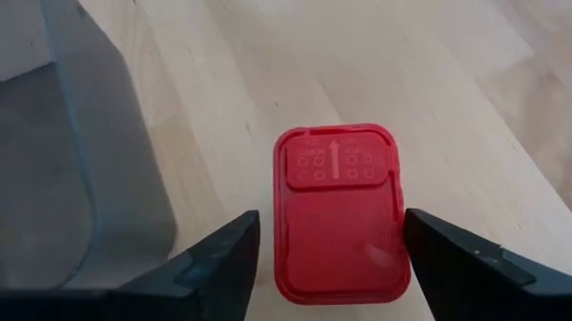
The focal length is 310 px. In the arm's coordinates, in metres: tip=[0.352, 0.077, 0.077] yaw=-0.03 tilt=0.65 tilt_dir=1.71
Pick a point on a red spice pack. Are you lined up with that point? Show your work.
Red spice pack: pixel (340, 213)
Where the gripper would land if it went straight down: (334, 223)
Gap right in the picture ≈ 0.002 m
Gap up in the picture ≈ 0.004 m
Picture right, in the arm's axes = (cos(yaw), sin(yaw)) = (cos(-0.03), sin(-0.03)) = (1.000, -0.030)
Picture up, in the arm's axes = (-sin(yaw), cos(yaw)) = (0.030, 1.000)
Move = gap right · picture right + gap up · picture up = 0.002 · (1.000, -0.030) + 0.004 · (0.030, 1.000) = (0.002, 0.004) m
Target = tip + move = (0.352, 0.077) + (0.002, 0.004) = (0.354, 0.081) m
Length of the move = √(0.002² + 0.004²) = 0.004 m
Lined up (within 0.02 m)? 0.004 < 0.02, so yes
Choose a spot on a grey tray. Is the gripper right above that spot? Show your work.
Grey tray: pixel (57, 171)
Where the gripper would land if it went straight down: (334, 223)
Gap right in the picture ≈ -0.195 m
Gap up in the picture ≈ 0.045 m
Picture right, in the arm's axes = (cos(yaw), sin(yaw)) = (cos(-0.03), sin(-0.03)) = (1.000, -0.030)
Picture up, in the arm's axes = (-sin(yaw), cos(yaw)) = (0.030, 1.000)
Move = gap right · picture right + gap up · picture up = -0.195 · (1.000, -0.030) + 0.045 · (0.030, 1.000) = (-0.194, 0.051) m
Target = tip + move = (0.352, 0.077) + (-0.194, 0.051) = (0.158, 0.128) m
Length of the move = √((-0.194)² + 0.051²) = 0.201 m
Lined up (within 0.02 m)? 0.201 ≥ 0.02, so no
